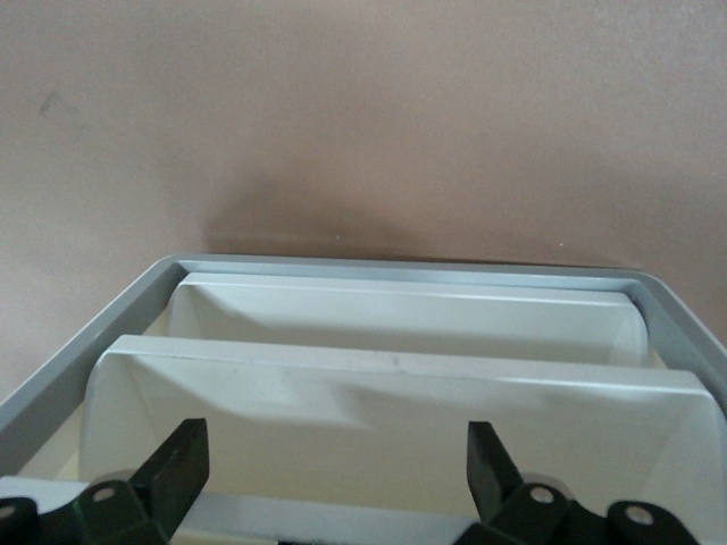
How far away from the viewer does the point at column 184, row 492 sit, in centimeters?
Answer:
Looks like 12.9 cm.
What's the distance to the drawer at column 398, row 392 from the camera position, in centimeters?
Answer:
About 18.3 cm.
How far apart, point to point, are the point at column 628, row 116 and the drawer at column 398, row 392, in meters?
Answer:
0.164 m
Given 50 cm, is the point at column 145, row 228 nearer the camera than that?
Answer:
Yep
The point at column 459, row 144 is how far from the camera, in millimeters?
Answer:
That's 221 mm.
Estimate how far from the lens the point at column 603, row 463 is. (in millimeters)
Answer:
Somewhere near 189 mm.
